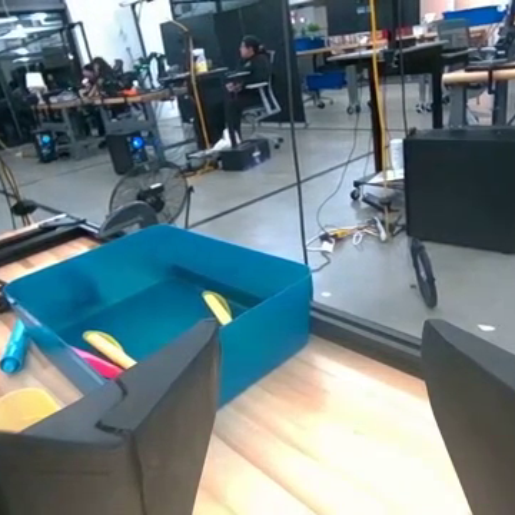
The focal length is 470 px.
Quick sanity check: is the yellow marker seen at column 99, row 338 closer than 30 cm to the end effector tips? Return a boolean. False
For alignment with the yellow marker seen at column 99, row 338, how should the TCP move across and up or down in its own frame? Left by 17.9 cm, down by 16.2 cm
